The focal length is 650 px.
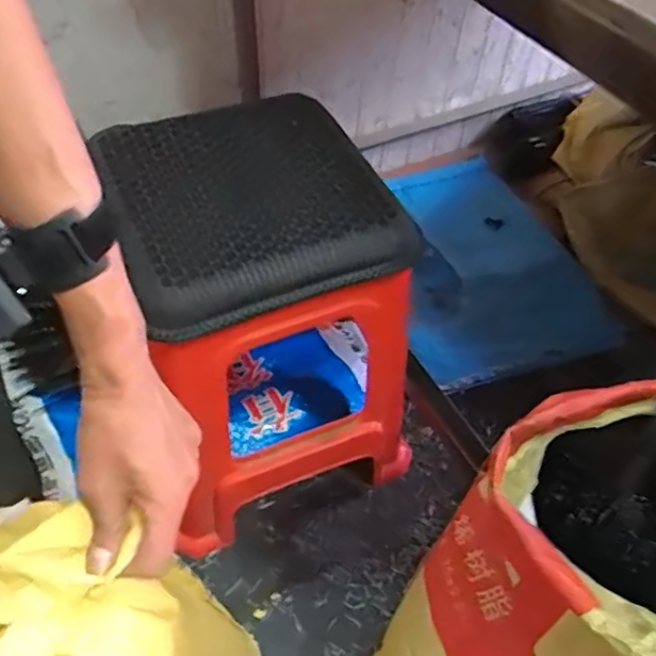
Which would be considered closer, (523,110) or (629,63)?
(629,63)

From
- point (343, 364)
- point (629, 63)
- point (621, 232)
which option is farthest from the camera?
point (621, 232)

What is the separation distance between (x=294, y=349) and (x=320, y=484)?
0.852 feet

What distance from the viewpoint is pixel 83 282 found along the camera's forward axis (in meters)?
0.34

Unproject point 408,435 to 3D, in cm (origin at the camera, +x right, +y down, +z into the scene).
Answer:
(13.7, 18.3, 111.4)

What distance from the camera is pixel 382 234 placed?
0.68 meters

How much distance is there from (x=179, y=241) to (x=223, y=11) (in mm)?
602

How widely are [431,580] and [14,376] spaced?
853mm

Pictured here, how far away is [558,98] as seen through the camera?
1.55 meters

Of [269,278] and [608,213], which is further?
[608,213]

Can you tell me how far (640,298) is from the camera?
125.1cm

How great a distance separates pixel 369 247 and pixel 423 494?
0.53m

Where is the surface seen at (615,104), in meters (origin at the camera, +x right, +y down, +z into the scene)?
(0.573, -0.446, 1.304)

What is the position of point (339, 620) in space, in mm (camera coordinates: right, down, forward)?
(16, 413, 923)

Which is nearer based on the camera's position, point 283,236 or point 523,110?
point 283,236

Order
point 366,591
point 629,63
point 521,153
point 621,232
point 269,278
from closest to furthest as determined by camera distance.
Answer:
point 629,63
point 269,278
point 366,591
point 621,232
point 521,153

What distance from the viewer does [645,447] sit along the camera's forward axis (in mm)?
526

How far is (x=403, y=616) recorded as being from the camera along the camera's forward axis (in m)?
0.63

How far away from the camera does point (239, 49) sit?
1.13 meters

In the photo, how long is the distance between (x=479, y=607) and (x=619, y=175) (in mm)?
1022

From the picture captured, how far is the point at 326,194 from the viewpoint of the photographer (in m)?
0.70

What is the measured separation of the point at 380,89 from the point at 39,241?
47.14 inches

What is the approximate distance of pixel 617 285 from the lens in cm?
133.0
